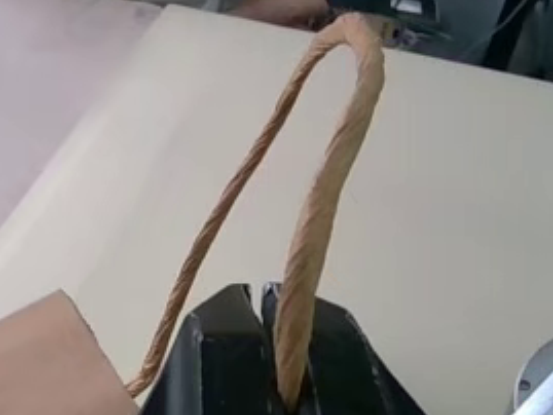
**From the camera, how far is the thin twine handle near column 340, row 151 (millimetres)? Answer in a sentence.**
The depth is 80 mm.

**Is the spot at column 272, row 385 nearer than 200 mm to the camera or not? Yes or no?**
Yes

**Camera-wise, the spot at column 270, row 362 or the spot at column 15, row 202, which is closer? Answer in a sentence.**
The closer one is the spot at column 270, row 362.

